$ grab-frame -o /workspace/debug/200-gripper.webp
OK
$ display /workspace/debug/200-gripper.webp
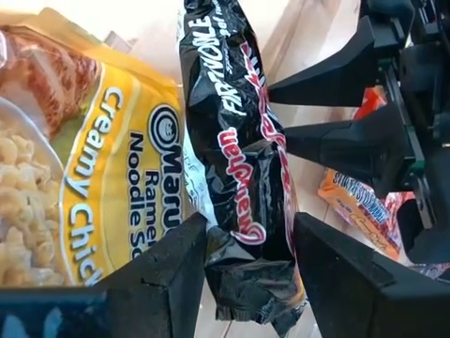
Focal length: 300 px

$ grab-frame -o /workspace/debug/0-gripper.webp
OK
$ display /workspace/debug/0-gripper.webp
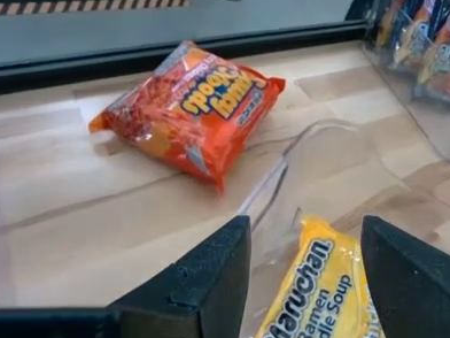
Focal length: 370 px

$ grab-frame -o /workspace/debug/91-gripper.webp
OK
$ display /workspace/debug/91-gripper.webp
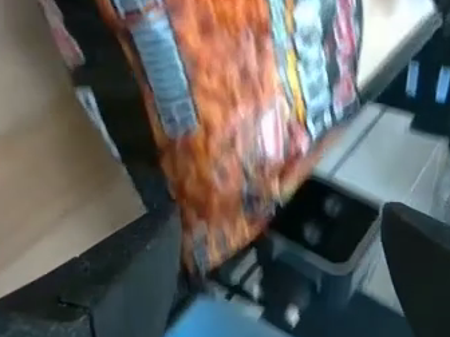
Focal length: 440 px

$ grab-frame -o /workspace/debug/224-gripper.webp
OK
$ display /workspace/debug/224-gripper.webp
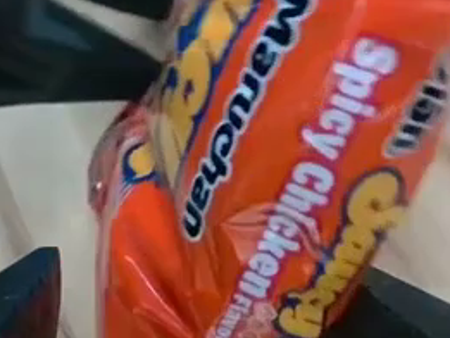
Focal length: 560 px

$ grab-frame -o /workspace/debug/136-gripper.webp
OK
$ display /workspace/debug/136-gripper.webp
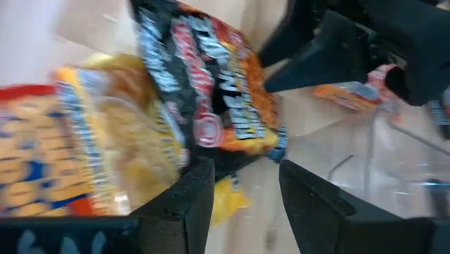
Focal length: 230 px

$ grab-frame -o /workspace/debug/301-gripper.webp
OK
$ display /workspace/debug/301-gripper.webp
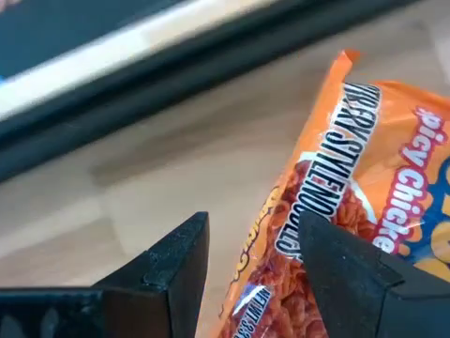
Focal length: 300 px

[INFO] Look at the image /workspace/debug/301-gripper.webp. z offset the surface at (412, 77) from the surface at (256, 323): 3.5 cm
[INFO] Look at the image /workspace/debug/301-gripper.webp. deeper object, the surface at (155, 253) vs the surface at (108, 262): the surface at (108, 262)
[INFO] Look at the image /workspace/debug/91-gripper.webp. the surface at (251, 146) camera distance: 12.2 cm
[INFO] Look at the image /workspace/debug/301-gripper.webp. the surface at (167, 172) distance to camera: 13.8 cm
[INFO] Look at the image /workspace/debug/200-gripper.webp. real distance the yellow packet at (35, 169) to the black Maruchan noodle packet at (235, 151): 6.1 cm
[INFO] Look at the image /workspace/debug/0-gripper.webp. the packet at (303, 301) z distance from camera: 22.9 cm
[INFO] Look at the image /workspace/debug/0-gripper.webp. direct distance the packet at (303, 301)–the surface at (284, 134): 18.1 cm
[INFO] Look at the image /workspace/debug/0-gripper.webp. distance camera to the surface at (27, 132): 32.9 cm
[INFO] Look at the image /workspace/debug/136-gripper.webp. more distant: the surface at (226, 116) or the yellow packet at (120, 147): the surface at (226, 116)
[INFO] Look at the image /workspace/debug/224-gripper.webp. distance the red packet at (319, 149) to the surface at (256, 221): 1.4 cm
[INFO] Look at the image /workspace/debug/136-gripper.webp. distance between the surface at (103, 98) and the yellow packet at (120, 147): 3.1 cm
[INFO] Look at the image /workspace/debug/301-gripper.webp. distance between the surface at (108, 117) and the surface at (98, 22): 4.2 cm
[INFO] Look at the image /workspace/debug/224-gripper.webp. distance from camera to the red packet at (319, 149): 8.1 cm
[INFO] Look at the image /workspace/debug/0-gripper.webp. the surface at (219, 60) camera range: 36.5 cm
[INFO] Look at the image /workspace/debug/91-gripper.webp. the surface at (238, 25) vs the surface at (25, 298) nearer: the surface at (25, 298)
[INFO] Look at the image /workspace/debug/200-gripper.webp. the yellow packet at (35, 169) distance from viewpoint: 8.9 cm
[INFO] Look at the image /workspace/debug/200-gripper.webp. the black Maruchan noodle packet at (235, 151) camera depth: 9.8 cm
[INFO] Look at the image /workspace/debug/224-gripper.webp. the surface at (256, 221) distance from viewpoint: 8.6 cm
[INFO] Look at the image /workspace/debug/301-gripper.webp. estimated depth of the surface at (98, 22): 13.3 cm
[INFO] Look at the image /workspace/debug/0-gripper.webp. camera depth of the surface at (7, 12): 177.9 cm
